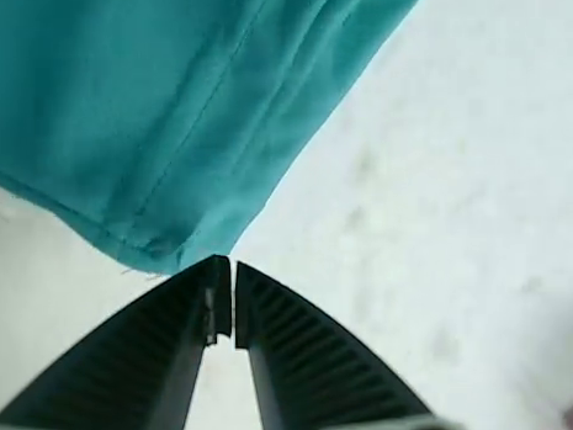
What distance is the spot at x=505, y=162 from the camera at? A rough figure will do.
172 mm or so.
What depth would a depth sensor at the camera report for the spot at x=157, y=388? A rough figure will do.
It's roughly 89 mm from the lens.
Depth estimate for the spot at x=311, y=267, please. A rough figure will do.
The depth is 182 mm.
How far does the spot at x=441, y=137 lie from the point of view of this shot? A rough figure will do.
I'd say 167 mm.
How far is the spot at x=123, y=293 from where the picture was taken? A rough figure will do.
Close to 183 mm.
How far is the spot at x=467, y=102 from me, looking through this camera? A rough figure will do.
163 mm from the camera.
